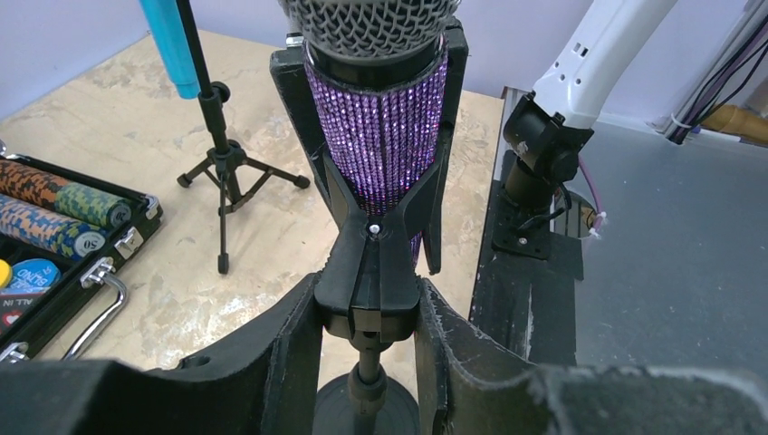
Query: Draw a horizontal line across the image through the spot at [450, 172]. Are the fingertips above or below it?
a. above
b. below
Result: b.
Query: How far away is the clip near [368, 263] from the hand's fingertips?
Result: 2.0 centimeters
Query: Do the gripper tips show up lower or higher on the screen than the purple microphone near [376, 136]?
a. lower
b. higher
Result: a.
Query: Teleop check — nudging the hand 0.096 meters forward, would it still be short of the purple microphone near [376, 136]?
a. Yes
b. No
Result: b.
